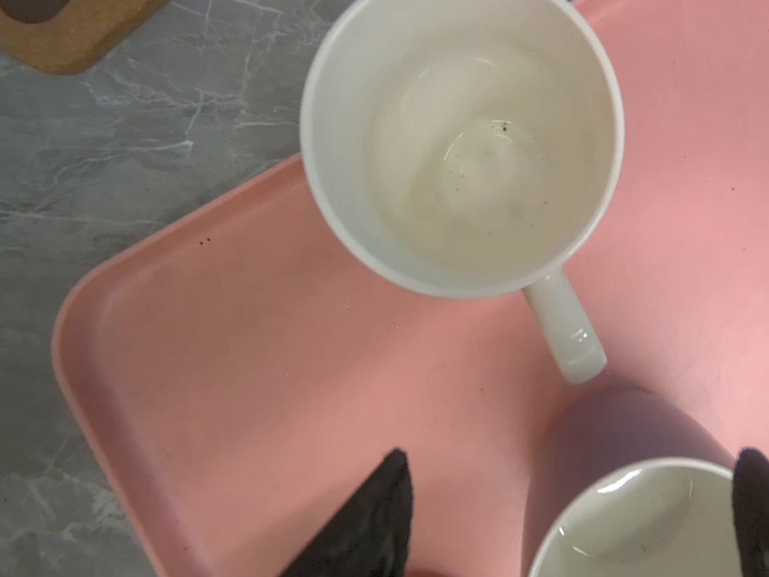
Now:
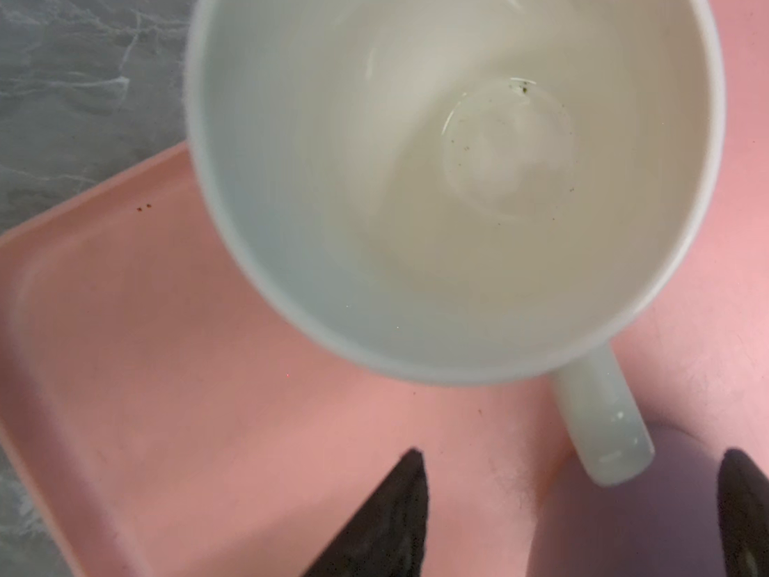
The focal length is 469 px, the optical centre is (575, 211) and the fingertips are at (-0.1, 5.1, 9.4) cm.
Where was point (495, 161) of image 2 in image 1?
[484, 185]
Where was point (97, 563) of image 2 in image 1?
[164, 545]
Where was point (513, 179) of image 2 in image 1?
[498, 198]
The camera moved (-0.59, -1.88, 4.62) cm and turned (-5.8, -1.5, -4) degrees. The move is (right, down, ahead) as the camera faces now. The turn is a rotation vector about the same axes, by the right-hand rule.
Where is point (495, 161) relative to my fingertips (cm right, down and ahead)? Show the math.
Match in image 1: (484, 185)
Lens distortion: small
Without the rotation = (484, 185) rotated by (5.8, 1.5, 4) degrees = (499, 131)
Disparity in y = 131 - 161 = -30 px
Pixels from centre = 131 - 211 = -80 px
Depth = (focal length * move down - pixels from centre * move ahead) / disparity = (469 * (-1.88) - (-80) * 4.62) / (-30) = (-881.72 - (-369.6)) / (-30) = -512.12 / (-30) = 17.1 cm
Right of the camera = (x - centre x) * depth / focal length = (495 - 575) * 17.1 / 469 = -2.9 cm
Down from the camera = (y - centre y) * depth / focal length = (161 - 211) * 17.1 / 469 = -1.8 cm
From the fingertips = (right, down, depth) - fingertips = (-2.9, -1.8, 17.1) - (-0.1, 5.1, 9.4) = (-2.8, -6.9, 7.7) cm
Would the fingertips close on that exact spot? no
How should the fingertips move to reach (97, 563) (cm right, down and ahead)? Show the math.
Match in image 1: (164, 545)
Lens distortion: small
Without the rotation = (164, 545) rotated by (5.8, 1.5, 4) degrees = (190, 446)
Disparity in y = 446 - 563 = -117 px
Pixels from centre = 446 - 211 = 235 px
Depth = (focal length * move down - pixels from centre * move ahead) / disparity = (469 * (-1.88) - 235 * 4.62) / (-117) = (-881.72 - 1085.7) / (-117) = -1967.42 / (-117) = 16.8 cm
Right of the camera ~ -17.1 cm
Down from the camera ~ 11.8 cm
From the fingertips = (right, down, depth) - fingertips = (-17.1, 11.8, 16.8) - (-0.1, 5.1, 9.4) = (-17.0, 6.7, 7.4) cm
Would the fingertips close on that exact spot? no
